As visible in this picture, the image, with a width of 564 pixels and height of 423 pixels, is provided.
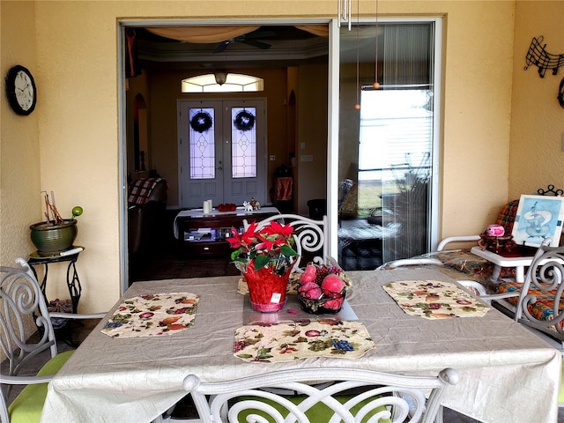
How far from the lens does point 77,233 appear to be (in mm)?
3725

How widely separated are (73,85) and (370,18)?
230 cm

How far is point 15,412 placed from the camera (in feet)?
5.21

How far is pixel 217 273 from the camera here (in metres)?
5.21

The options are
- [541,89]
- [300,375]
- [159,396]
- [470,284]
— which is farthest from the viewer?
[541,89]

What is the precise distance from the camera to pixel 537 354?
1436 mm

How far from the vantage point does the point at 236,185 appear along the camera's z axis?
10344 millimetres

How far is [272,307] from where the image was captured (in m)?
1.80

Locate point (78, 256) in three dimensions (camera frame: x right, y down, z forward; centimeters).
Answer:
(-155, 34, 372)

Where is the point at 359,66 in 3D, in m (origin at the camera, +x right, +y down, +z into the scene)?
(0.61, -1.14, 3.85)

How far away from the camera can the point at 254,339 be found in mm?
1552

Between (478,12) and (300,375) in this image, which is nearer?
(300,375)

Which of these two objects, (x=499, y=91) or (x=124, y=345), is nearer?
(x=124, y=345)

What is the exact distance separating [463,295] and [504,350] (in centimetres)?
56

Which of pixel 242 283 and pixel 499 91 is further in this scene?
pixel 499 91

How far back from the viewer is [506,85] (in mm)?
3830

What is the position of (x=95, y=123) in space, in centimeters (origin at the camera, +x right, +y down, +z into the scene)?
(-140, -66, 366)

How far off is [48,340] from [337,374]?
4.88 ft

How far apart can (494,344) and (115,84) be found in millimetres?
3177

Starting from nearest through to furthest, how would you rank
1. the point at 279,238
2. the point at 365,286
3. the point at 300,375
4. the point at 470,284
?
the point at 300,375, the point at 279,238, the point at 365,286, the point at 470,284

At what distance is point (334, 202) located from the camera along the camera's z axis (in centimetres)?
392

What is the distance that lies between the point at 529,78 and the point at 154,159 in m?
7.94

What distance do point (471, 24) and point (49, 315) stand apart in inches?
138
